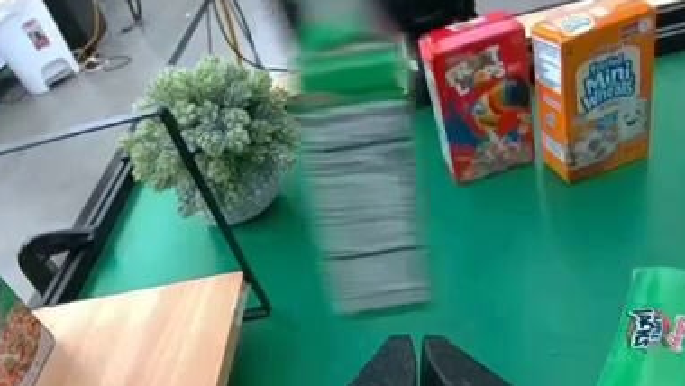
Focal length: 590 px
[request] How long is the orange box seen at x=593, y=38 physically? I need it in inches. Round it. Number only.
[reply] 5
